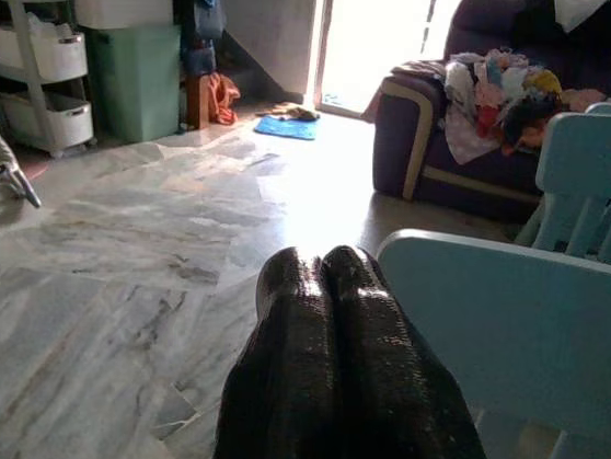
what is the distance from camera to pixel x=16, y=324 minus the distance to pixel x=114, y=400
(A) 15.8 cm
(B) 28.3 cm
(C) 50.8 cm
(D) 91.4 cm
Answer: A
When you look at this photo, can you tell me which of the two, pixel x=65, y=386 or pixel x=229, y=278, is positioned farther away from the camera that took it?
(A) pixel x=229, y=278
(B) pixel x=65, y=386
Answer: A
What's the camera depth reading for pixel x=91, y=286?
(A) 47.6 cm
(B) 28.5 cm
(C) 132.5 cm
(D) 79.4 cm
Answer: C
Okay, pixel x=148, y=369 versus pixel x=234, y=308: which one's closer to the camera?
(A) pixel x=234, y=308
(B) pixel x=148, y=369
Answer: B
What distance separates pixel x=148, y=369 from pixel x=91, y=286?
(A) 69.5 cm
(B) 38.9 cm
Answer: B
